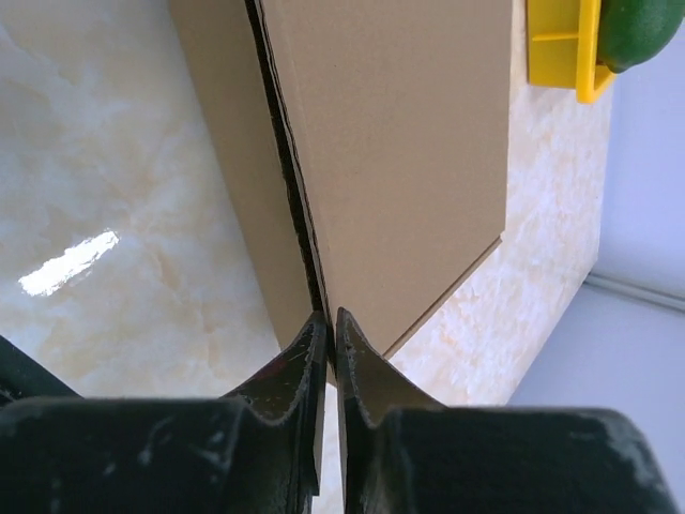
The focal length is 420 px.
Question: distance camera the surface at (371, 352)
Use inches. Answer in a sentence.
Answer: From where the picture was taken, the surface at (371, 352) is about 4 inches away.

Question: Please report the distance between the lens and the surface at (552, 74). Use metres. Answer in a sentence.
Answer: From the lens, the surface at (552, 74) is about 0.38 metres away.

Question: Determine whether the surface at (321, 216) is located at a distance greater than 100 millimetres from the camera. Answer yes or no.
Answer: yes

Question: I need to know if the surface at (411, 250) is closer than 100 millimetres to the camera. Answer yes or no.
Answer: no

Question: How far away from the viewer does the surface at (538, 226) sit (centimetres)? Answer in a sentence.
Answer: The surface at (538, 226) has a depth from the camera of 54 centimetres.

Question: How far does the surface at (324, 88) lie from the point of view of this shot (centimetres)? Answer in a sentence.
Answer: The surface at (324, 88) lies at roughly 16 centimetres from the camera.

